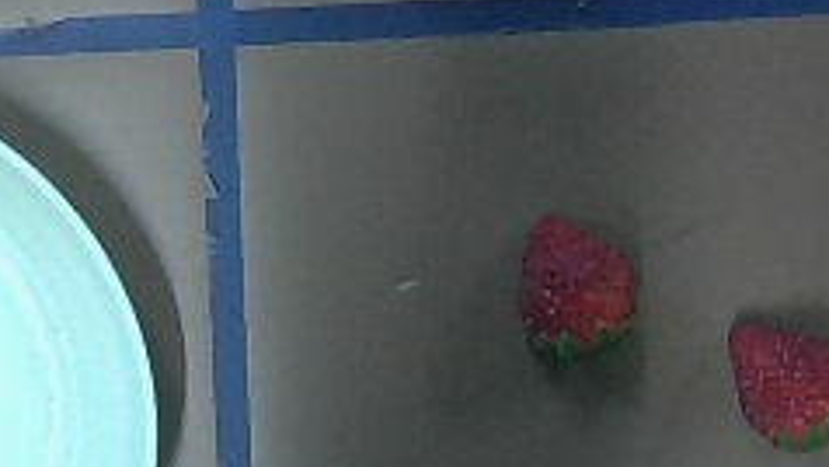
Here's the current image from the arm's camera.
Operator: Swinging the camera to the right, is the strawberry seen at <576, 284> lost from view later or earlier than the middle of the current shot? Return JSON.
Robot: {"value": "later"}
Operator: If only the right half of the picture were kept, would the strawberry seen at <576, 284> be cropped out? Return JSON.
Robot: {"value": "no"}
